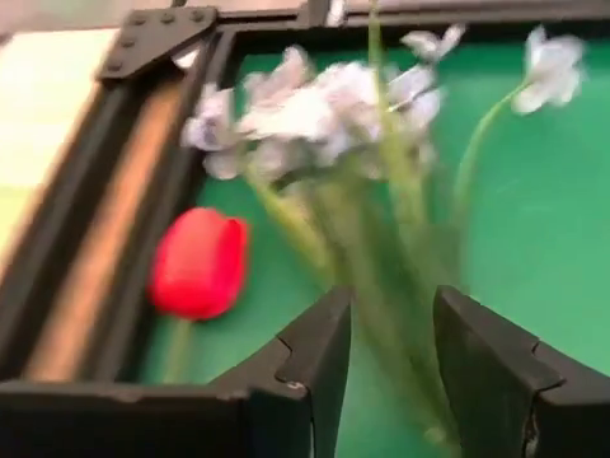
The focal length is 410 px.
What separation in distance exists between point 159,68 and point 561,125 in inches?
9.12

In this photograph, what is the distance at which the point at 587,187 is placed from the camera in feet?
0.572

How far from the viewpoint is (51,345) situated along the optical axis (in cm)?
18.6

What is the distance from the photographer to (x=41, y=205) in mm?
221

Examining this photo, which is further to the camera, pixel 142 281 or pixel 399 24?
pixel 399 24

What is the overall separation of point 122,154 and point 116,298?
90mm

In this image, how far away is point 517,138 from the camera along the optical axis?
0.195m

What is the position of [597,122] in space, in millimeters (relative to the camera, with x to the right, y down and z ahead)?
(144, -52, 189)

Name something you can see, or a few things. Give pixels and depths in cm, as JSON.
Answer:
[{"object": "white spray", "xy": [311, 121], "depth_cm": 19.8}, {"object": "red tulip", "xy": [197, 260], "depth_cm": 17.4}]

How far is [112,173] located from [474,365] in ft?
0.705

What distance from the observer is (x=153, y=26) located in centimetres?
27.3

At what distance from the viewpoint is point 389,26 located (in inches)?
9.08

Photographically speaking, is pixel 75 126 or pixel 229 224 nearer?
pixel 229 224

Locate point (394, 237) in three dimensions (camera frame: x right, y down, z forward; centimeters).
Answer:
(4.0, 0.4, 17.8)

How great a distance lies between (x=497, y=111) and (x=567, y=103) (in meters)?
0.036

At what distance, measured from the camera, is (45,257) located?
0.671 feet

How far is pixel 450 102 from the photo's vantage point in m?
0.214
